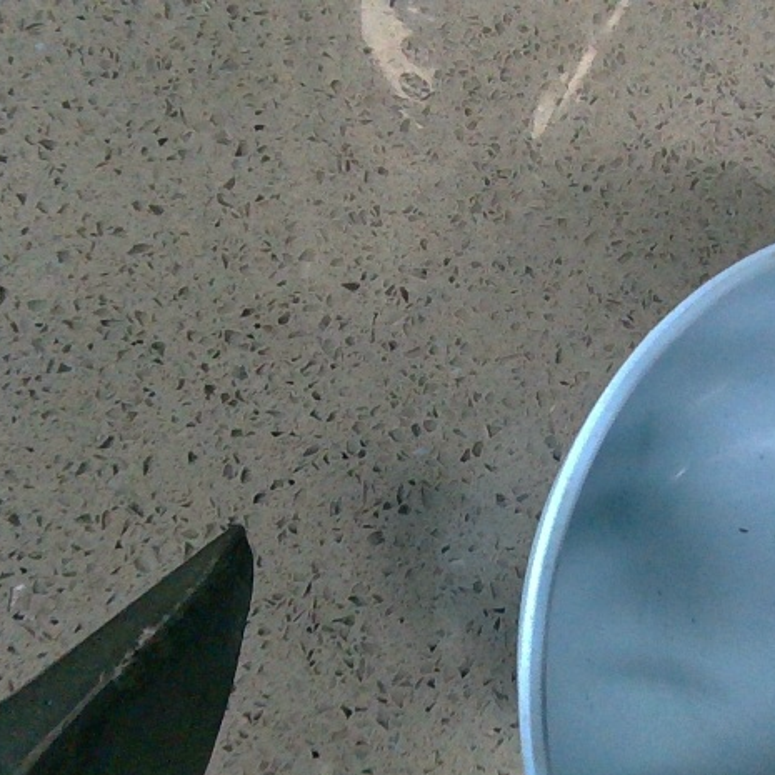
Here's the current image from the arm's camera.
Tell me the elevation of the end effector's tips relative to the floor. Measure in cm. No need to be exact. 4 centimetres.
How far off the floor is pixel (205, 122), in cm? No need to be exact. 0 centimetres.
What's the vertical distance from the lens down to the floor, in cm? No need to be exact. 14 centimetres.
